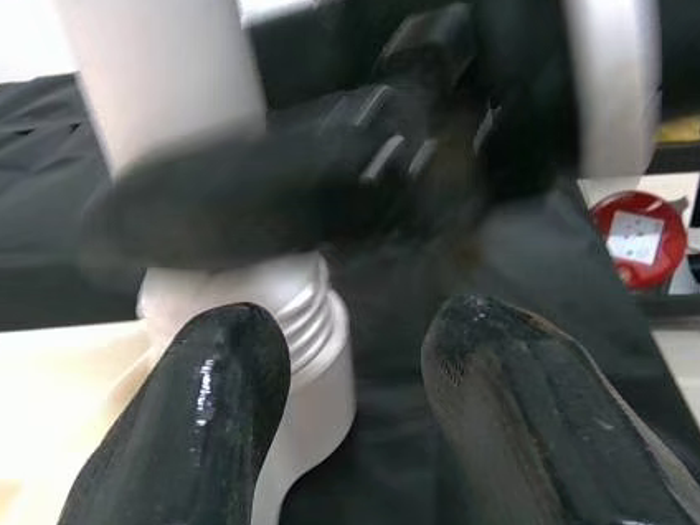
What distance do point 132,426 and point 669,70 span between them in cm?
10.9

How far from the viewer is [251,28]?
0.472 feet

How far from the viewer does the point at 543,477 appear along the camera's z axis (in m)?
0.062

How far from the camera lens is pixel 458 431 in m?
0.090

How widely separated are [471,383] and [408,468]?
11.6 centimetres

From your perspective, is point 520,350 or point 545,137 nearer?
point 520,350

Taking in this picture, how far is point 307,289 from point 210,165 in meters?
0.037

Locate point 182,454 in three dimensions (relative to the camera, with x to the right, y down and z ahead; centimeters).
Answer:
(-1.6, 1.8, 6.1)

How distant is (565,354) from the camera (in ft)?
0.249

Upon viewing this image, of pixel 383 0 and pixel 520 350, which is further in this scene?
pixel 383 0

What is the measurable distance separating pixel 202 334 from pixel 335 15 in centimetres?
8.3

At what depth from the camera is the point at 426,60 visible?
0.397 ft

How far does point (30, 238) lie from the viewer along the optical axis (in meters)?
0.331

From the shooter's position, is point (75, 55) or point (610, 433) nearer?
point (610, 433)

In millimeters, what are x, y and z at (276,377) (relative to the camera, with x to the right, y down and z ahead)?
(-10, 16, 93)

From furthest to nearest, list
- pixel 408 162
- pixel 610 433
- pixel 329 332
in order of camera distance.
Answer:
pixel 329 332, pixel 408 162, pixel 610 433

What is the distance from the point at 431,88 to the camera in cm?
12.1

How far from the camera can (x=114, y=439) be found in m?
0.068

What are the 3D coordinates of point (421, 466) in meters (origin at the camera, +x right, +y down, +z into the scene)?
(0.020, 0.058, 0.189)

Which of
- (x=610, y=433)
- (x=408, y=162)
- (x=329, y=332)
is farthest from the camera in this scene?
(x=329, y=332)

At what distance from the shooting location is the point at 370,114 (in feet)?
0.365
